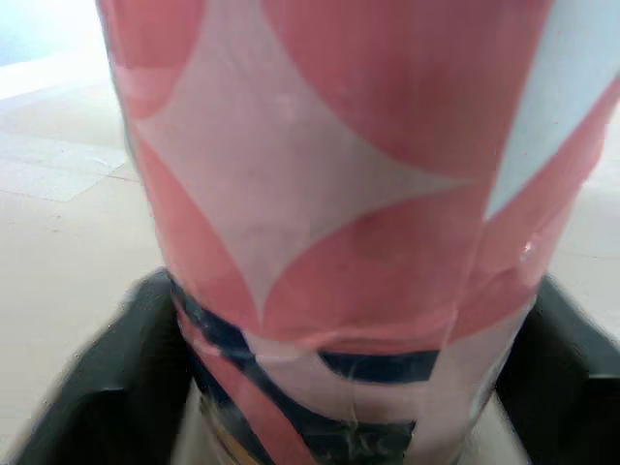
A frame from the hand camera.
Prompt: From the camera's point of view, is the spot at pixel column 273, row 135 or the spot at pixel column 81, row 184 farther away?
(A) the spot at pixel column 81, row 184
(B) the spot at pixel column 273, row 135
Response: (A) the spot at pixel column 81, row 184

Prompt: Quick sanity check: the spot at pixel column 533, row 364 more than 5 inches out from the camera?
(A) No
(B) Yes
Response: (A) No

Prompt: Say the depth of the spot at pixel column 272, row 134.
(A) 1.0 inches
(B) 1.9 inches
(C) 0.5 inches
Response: (B) 1.9 inches

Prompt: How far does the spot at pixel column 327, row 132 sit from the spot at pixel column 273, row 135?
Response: 0.3 inches

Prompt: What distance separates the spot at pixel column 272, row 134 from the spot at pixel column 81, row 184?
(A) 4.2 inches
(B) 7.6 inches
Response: (B) 7.6 inches

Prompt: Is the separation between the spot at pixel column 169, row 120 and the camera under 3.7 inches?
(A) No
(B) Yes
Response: (B) Yes

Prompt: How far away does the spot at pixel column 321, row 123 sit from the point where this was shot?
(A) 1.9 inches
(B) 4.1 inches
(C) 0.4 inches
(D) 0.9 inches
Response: (A) 1.9 inches

